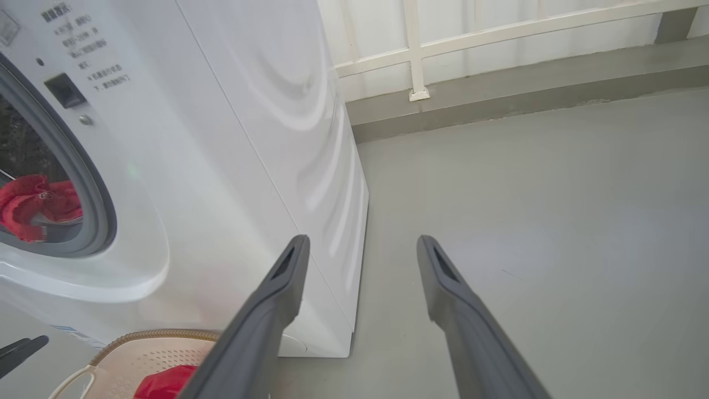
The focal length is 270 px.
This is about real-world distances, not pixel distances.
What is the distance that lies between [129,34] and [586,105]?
118.7 cm

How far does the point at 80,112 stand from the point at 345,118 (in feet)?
1.614

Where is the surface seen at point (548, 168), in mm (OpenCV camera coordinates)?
(514, -138, 696)

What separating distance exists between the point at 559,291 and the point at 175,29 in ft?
2.015

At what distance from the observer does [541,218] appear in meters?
0.587

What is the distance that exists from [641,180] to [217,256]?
2.842 feet

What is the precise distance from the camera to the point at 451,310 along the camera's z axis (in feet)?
0.250

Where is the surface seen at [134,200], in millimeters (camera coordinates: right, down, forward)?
(-212, -20, 263)

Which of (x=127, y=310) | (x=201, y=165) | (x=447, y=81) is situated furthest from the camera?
(x=447, y=81)

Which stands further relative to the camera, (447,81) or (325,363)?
(447,81)

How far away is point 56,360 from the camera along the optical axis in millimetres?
647

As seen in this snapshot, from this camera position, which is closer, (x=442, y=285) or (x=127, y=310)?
(x=442, y=285)

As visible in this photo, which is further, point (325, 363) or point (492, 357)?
point (325, 363)

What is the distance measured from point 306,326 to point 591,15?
1.245 metres

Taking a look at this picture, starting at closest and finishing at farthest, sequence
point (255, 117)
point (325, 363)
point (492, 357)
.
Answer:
1. point (492, 357)
2. point (255, 117)
3. point (325, 363)

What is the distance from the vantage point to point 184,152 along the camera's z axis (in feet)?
0.635

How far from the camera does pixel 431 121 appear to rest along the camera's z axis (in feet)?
3.181

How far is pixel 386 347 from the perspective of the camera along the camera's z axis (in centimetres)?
47.5

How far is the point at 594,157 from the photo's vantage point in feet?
2.222

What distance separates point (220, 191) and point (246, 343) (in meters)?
0.180

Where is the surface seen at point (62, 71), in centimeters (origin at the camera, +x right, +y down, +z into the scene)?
(-20.3, -10.6, 18.0)

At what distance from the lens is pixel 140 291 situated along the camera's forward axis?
1.208 feet

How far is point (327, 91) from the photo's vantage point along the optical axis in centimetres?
50.0
